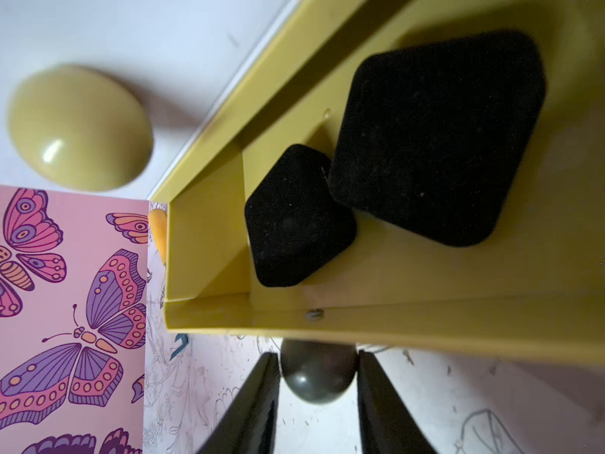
Seen from the camera, the grey knob at <317, 380> lies at a depth of 8.5 centimetres.
